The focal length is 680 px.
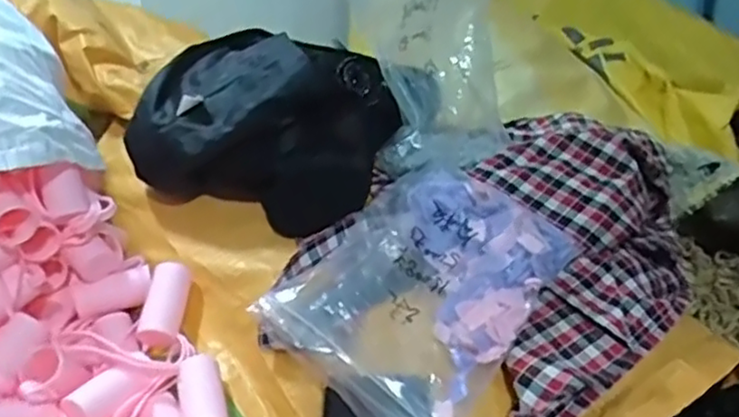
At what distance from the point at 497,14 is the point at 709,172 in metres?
0.418

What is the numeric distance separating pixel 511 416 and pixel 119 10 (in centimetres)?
70.7

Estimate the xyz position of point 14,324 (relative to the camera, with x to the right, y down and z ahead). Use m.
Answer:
(-0.255, 0.083, 0.491)

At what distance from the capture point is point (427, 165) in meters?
0.617

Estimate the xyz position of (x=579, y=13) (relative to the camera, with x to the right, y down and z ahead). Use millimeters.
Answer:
(383, -357, 1247)

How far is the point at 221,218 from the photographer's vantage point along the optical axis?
0.611m

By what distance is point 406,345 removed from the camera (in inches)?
19.31

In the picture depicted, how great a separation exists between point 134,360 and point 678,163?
23.44 inches

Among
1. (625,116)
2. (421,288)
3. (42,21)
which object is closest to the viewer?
(421,288)

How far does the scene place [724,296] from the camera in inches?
31.36

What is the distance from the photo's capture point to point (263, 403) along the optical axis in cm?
50.2

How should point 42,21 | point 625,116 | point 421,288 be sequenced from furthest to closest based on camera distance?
point 625,116
point 42,21
point 421,288

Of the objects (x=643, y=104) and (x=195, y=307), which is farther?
(x=643, y=104)

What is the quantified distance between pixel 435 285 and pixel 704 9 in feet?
4.108

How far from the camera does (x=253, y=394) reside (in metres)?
0.508

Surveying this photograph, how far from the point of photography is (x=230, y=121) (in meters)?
0.542

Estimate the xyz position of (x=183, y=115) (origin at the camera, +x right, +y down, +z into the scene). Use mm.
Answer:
(-154, -77, 566)

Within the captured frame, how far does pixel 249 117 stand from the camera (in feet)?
1.756

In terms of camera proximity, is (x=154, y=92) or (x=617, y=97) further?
(x=617, y=97)

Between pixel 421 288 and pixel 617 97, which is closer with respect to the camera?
pixel 421 288

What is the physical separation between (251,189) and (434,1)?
0.233 metres

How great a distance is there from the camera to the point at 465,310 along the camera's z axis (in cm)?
51.2

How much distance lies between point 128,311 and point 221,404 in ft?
0.442
